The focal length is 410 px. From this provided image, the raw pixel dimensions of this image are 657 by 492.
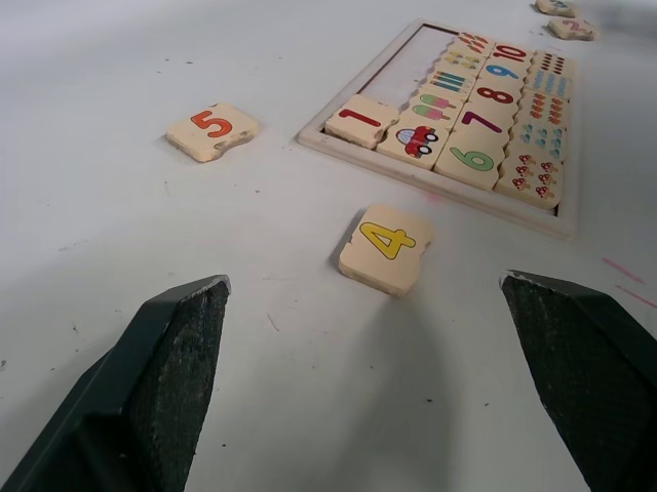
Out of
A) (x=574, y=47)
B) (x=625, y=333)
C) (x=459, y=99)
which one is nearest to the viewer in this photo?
(x=625, y=333)

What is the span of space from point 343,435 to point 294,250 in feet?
0.213

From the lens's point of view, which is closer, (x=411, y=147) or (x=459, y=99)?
(x=411, y=147)

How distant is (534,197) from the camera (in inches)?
6.90

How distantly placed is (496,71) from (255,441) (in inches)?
10.22

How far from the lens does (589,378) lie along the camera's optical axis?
70mm

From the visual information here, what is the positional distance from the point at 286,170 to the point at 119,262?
0.252ft

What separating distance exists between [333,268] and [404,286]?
0.026 metres

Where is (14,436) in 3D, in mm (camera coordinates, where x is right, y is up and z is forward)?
(-77, -46, 96)

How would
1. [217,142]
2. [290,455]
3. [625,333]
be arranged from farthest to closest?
[217,142] > [290,455] > [625,333]

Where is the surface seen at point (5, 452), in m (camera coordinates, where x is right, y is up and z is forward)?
(-0.077, -0.049, 0.094)

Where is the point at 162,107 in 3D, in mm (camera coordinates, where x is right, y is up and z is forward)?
(-83, 69, 197)

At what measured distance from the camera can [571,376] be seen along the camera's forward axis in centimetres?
7.5

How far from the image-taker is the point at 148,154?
173 millimetres

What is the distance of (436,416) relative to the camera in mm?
111

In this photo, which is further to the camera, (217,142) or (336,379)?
(217,142)

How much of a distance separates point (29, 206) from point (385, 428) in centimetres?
14.6

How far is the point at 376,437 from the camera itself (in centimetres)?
10.6

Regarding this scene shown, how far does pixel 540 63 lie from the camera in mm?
276

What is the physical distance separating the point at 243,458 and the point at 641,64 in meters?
0.387

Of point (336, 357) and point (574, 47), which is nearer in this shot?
point (336, 357)

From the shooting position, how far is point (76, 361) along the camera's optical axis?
4.32 inches

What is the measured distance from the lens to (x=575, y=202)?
7.14 inches
